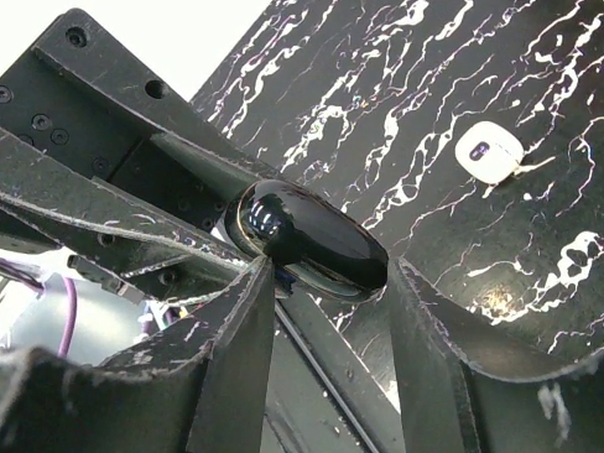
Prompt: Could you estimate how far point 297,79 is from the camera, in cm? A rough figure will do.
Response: That's 59 centimetres.

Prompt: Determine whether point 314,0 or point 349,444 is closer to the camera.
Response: Point 349,444 is nearer the lens.

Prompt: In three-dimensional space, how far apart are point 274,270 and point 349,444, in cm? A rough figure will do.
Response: I get 31 centimetres.

